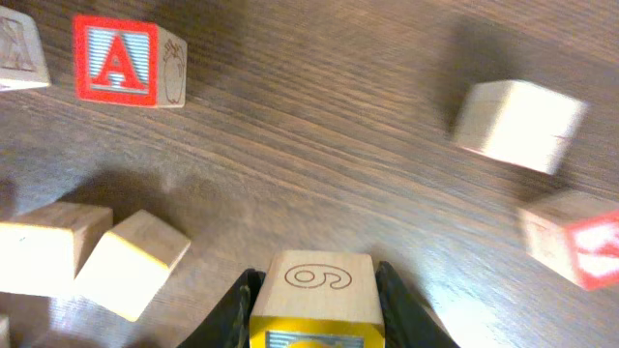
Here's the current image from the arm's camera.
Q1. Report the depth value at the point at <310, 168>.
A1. 15.1 cm

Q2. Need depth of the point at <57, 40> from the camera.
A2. 13.8 cm

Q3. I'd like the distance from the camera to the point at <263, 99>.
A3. 14.4 cm

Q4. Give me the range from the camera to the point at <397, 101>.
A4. 14.6 cm

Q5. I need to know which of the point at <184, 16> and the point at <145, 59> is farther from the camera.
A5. The point at <184, 16>

